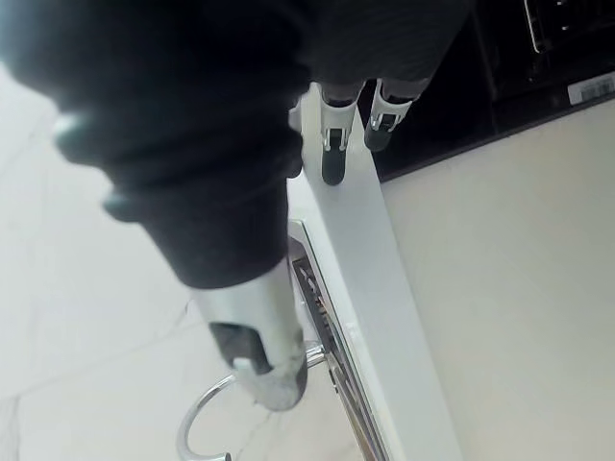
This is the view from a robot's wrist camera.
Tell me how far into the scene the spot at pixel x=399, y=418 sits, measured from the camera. 7.4 inches.
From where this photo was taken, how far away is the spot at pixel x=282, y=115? 2.2 inches.
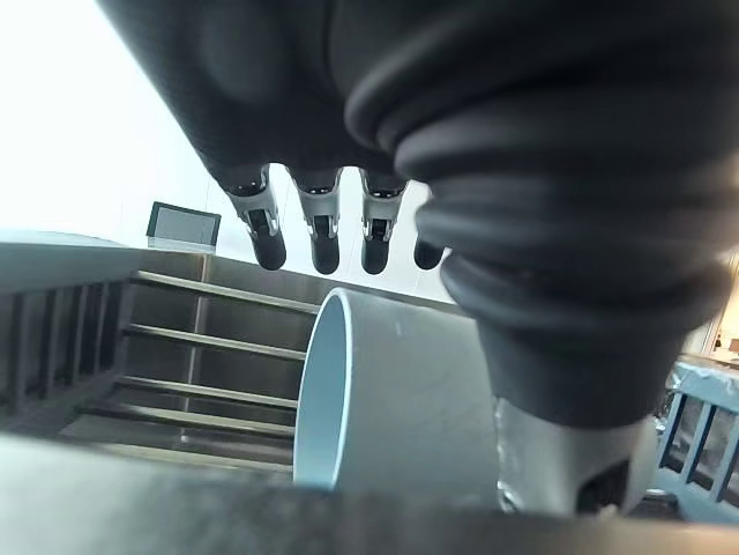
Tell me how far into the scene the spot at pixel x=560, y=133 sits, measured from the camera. 1.9 inches.
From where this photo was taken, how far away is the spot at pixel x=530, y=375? 2.4 inches.
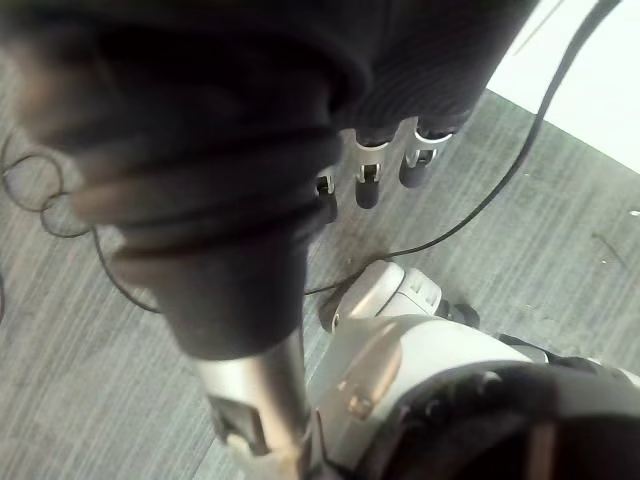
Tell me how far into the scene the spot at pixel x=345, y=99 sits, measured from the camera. 2.4 inches.
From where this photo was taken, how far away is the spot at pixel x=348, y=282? 23.8 inches.
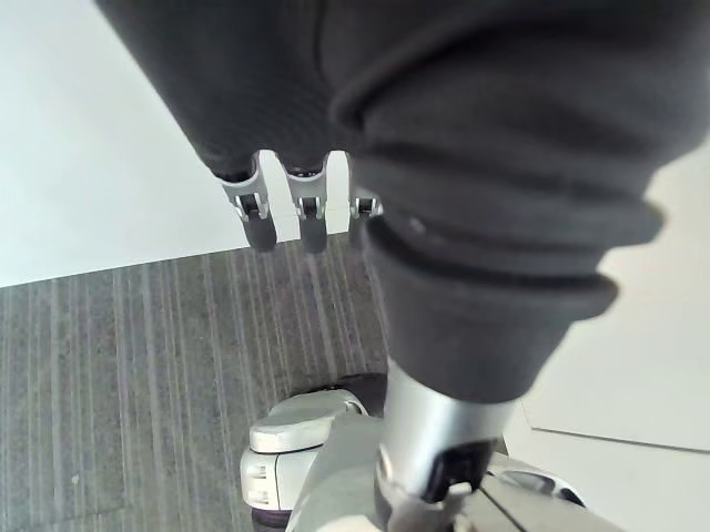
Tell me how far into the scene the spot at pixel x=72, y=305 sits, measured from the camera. 21.9 inches.
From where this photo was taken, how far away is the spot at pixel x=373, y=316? 23.5 inches.
